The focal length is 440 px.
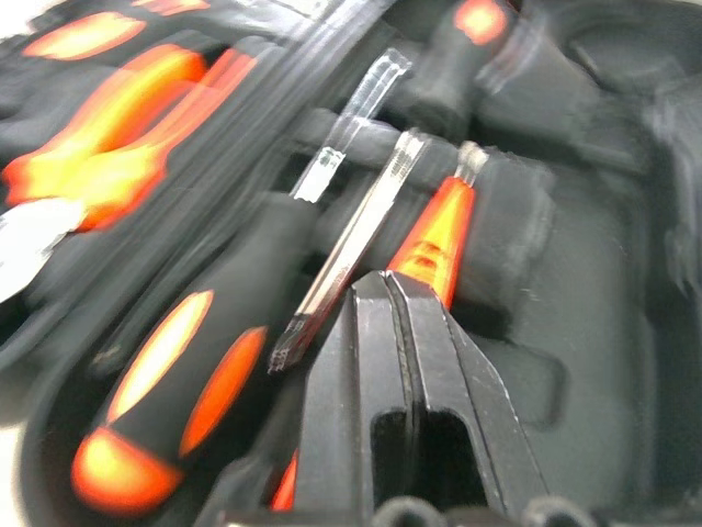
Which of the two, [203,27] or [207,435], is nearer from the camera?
[207,435]

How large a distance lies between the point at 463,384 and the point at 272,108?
0.390 ft

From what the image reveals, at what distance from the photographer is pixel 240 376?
99 mm

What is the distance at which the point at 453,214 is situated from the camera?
12.4 cm

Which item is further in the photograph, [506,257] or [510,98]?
[510,98]

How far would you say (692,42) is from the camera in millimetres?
175

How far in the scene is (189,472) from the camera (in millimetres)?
92

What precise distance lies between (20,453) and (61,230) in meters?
0.06

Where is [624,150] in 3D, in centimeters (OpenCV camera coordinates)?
(9.5, -4.0, 14.8)

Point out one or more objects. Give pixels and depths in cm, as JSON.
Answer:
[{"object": "slim orange screwdriver", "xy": [439, 230], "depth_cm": 12.0}]

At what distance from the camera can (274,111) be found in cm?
15.1

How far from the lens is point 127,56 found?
0.18 meters

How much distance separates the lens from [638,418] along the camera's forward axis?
100 mm

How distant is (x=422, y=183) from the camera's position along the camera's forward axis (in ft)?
0.44

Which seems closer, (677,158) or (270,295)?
(270,295)

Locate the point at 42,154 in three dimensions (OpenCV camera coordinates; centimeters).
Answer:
(-10.5, -3.9, 14.7)

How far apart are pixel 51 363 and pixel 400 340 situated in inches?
3.21

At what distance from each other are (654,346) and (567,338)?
0.02 meters
